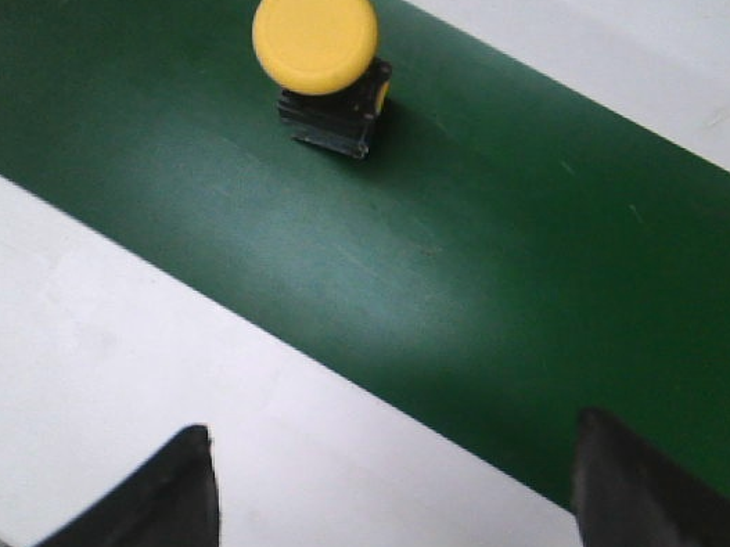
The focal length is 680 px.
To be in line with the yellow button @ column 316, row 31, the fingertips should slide 25 mm to the left.
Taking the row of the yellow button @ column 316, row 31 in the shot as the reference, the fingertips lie below it.
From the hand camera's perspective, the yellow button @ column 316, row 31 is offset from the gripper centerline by 70 mm up.
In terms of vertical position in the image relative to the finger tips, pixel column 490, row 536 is further down.
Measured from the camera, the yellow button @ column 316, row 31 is 199 mm away.
